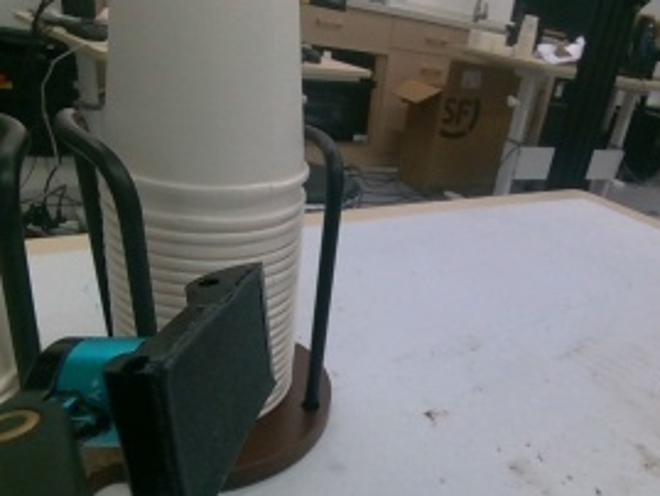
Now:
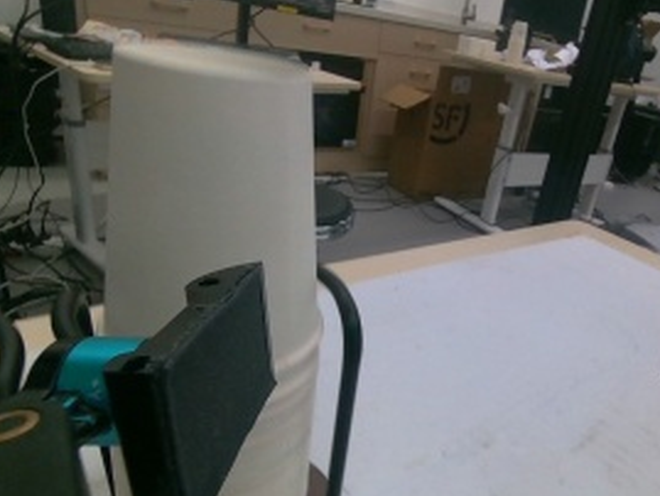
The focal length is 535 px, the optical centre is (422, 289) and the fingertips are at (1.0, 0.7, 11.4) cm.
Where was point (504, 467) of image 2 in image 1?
[490, 366]
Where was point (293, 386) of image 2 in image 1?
[279, 239]
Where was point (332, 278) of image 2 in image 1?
[320, 135]
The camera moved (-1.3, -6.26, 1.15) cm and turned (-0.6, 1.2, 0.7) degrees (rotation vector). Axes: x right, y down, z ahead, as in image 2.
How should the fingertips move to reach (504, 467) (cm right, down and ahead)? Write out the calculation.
In image 1: (490, 366)
Lens distortion: small
Without the rotation = (490, 366) rotated by (0.6, -1.2, -0.7) degrees = (479, 359)
Disparity in y = 359 - 467 = -108 px
Pixels from centre = 359 - 289 = 70 px
Depth = (focal length * move down - pixels from centre * move ahead) / disparity = (535 * (-6.26) - 70 * 1.15) / (-108) = (-3349.1 - 80.5) / (-108) = -3429.6 / (-108) = 31.8 cm
Right of the camera = (x - centre x) * depth / focal length = (504 - 422) * 31.8 / 535 = 4.9 cm
Down from the camera = (y - centre y) * depth / focal length = (467 - 289) * 31.8 / 535 = 10.6 cm
Offset = (right, down, depth) - fingertips = (4.9, 10.6, 31.8) - (1.0, 0.7, 11.4) = (3.9, 9.9, 20.4) cm
Between the fingers? no
